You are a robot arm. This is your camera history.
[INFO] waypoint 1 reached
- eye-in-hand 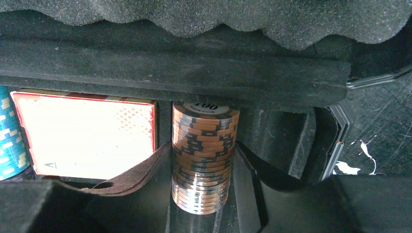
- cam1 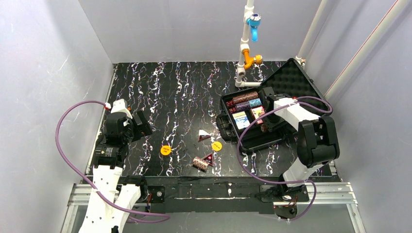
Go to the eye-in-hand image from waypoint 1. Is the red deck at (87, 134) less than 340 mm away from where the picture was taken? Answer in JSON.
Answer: {"value": true}
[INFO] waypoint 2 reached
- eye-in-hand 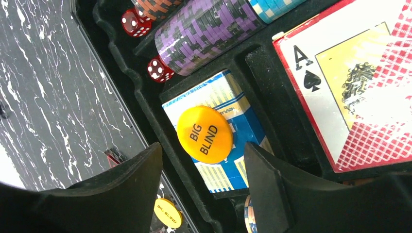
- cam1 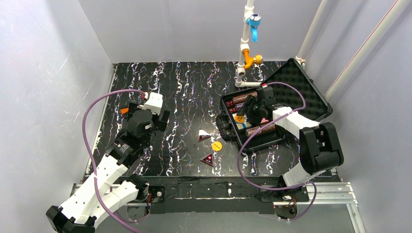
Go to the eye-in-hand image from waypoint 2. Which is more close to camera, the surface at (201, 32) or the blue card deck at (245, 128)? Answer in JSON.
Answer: {"value": "surface at (201, 32)"}
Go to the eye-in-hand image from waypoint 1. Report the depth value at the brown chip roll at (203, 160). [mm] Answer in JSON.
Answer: {"value_mm": 123}
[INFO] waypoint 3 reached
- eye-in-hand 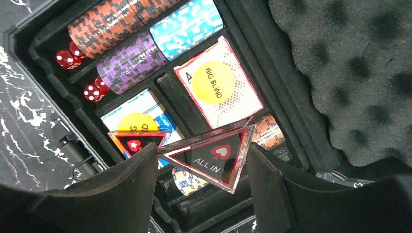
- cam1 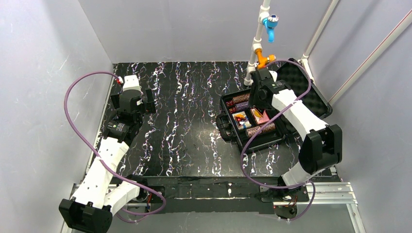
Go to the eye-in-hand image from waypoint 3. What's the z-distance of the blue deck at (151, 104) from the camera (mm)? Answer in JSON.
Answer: {"value_mm": 238}
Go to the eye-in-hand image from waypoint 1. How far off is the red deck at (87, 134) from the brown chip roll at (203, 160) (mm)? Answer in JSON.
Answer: {"value_mm": 83}
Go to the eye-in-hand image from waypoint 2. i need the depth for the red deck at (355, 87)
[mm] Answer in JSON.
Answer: {"value_mm": 109}
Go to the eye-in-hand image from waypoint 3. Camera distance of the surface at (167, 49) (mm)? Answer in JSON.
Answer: {"value_mm": 211}
